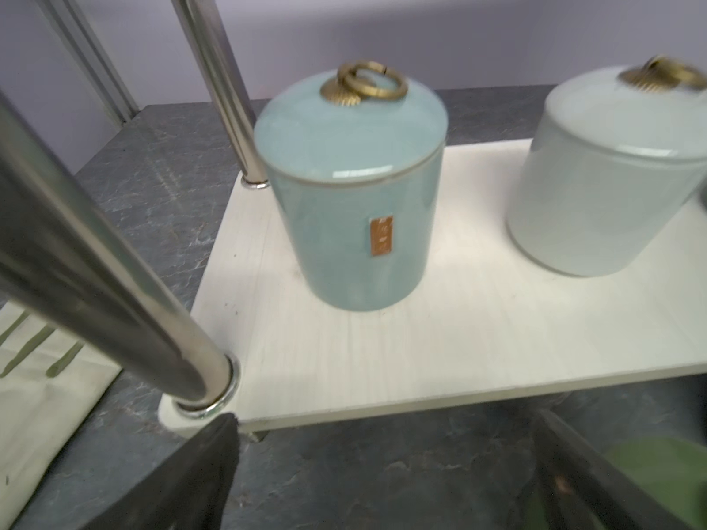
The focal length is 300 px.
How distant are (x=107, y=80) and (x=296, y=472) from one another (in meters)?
0.629

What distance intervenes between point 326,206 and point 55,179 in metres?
0.071

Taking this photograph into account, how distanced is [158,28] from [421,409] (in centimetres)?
61.7

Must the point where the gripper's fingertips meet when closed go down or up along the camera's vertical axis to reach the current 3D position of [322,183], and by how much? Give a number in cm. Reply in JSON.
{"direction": "up", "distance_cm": 7.7}

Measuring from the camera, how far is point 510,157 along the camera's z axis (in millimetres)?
239

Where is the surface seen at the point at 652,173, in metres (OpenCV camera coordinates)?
(0.122, -0.035, 0.111)

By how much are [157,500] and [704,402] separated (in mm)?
287

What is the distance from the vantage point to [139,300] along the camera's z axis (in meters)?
0.102

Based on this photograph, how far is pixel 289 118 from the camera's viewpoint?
11.7 centimetres

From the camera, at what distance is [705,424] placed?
6.49 inches

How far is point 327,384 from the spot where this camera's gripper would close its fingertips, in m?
0.051

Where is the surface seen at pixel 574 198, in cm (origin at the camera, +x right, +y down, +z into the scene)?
(10.6, -3.0, 13.3)

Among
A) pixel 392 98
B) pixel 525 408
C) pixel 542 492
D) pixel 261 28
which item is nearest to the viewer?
pixel 542 492

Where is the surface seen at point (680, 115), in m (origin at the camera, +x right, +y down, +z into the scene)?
(0.132, -0.057, 0.108)

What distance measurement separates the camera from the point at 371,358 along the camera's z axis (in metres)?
0.149

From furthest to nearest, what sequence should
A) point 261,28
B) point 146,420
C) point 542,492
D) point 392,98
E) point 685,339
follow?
1. point 261,28
2. point 146,420
3. point 685,339
4. point 392,98
5. point 542,492

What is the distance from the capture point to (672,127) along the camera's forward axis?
10.8 cm

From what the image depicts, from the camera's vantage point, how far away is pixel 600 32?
17.43 inches

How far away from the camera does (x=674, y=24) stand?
0.429 meters

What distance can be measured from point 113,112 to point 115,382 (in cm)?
50.1

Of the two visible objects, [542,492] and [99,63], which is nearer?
[542,492]

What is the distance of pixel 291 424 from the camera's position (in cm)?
14.4

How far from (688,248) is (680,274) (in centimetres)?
2.5

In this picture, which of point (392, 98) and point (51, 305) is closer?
point (51, 305)

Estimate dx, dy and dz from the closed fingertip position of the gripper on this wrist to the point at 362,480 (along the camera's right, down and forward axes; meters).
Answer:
(-0.002, 0.066, 0.076)

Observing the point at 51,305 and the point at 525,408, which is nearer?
the point at 51,305

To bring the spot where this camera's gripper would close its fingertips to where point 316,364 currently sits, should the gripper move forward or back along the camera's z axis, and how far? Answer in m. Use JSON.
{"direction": "forward", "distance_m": 0.054}
